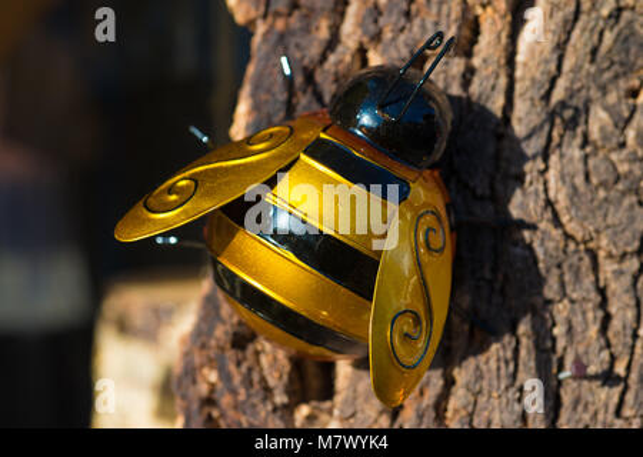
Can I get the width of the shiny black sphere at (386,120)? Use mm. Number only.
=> 54
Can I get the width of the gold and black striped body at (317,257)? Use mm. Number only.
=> 94
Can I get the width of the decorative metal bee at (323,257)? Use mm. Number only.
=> 147
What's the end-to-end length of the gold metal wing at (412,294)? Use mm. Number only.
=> 102
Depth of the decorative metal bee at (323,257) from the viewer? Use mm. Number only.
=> 443
